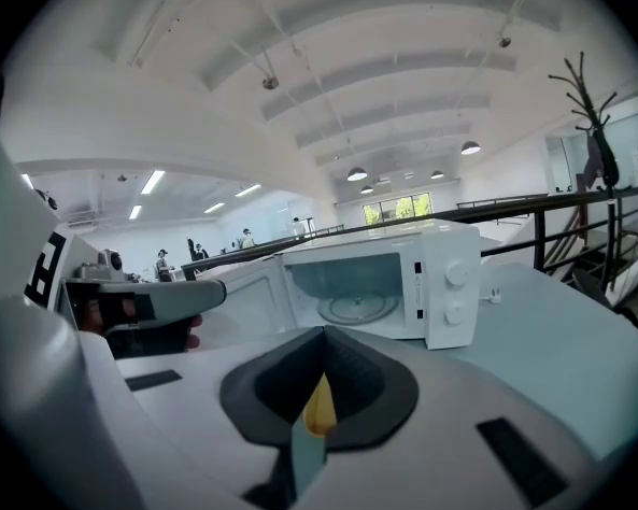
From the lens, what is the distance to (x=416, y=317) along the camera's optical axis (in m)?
0.306

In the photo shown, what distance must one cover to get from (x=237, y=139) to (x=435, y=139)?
549.2 centimetres

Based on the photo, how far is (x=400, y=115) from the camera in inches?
115.64

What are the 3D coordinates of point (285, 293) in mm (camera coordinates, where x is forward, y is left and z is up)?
(425, 89, -102)

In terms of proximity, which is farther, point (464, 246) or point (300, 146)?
point (300, 146)

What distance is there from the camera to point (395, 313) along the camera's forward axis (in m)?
0.383

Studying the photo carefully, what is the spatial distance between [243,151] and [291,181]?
1484mm

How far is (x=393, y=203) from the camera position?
219.77 inches

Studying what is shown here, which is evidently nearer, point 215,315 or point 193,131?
point 215,315

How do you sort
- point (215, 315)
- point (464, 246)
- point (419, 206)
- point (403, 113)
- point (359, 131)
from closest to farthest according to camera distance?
point (464, 246) < point (215, 315) < point (403, 113) < point (359, 131) < point (419, 206)

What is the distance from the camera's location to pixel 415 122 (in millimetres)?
3167

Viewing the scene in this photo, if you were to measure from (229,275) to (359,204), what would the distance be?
635.9cm

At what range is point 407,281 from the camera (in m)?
0.300

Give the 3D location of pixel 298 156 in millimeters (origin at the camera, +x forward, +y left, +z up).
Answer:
(4156, 606, 2815)

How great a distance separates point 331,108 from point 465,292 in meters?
4.260

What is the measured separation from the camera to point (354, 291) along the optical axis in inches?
23.44

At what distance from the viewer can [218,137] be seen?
6.439 feet

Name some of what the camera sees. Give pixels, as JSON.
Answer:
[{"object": "container", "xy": [319, 407]}]
